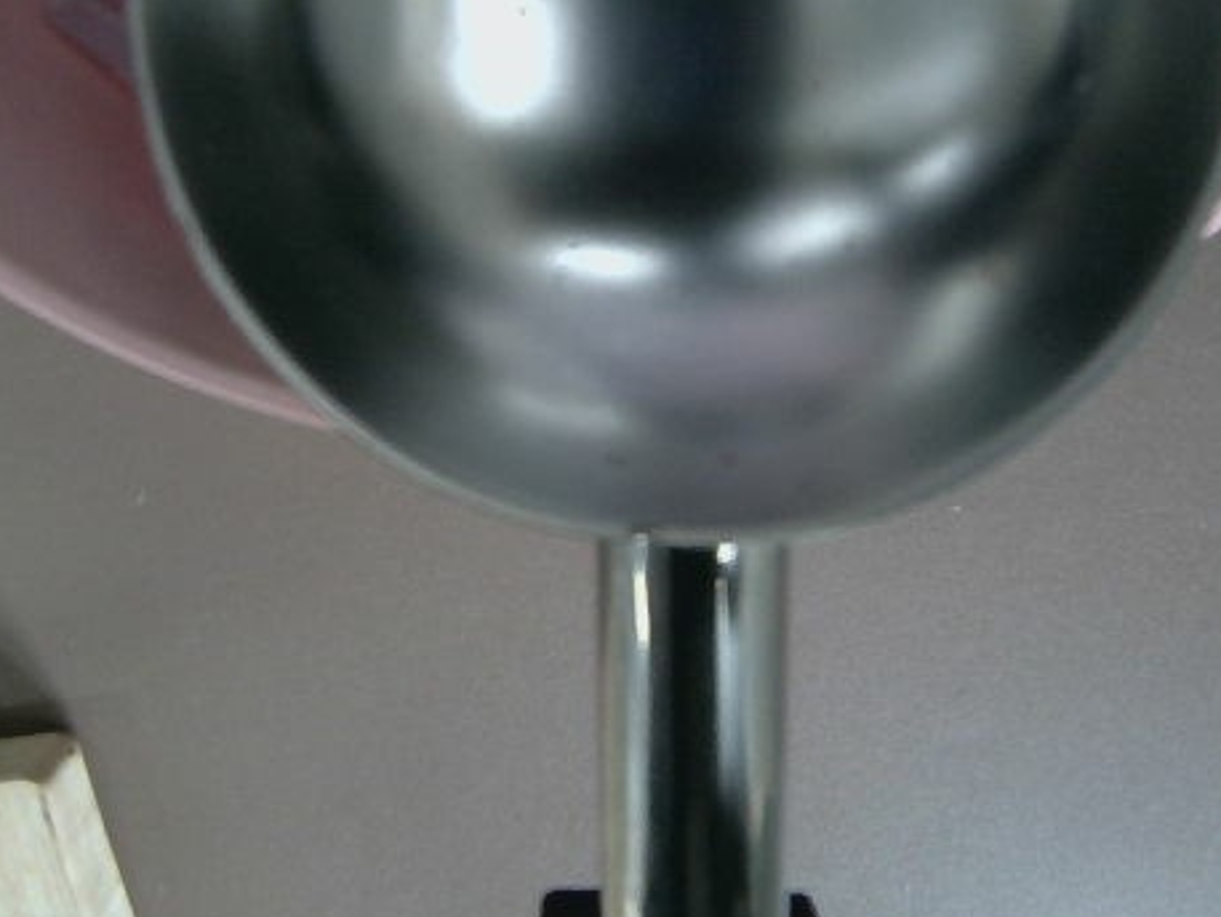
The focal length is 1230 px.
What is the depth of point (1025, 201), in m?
0.119
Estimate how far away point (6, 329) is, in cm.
22.5
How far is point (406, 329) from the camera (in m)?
0.120
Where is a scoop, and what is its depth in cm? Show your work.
Location: (689, 126)
Edge pixels: (222, 293), (1153, 293)
Apparent size = 1153 - 222 = 931 px
Actual size ≈ 9.0 cm
Distance from the camera = focal length · actual size / apparent size = 1230 · 9.0 / 931 = 11.9 cm
